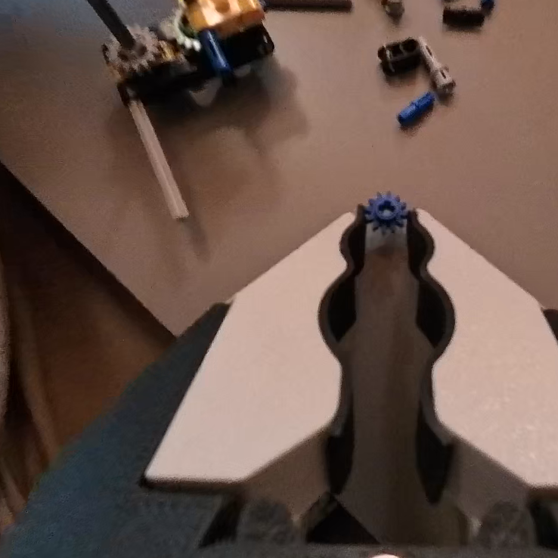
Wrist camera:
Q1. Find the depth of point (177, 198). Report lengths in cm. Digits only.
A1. 16.5

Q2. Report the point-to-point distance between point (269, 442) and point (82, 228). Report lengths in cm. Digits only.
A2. 13.5

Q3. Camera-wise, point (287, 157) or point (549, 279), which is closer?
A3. point (549, 279)

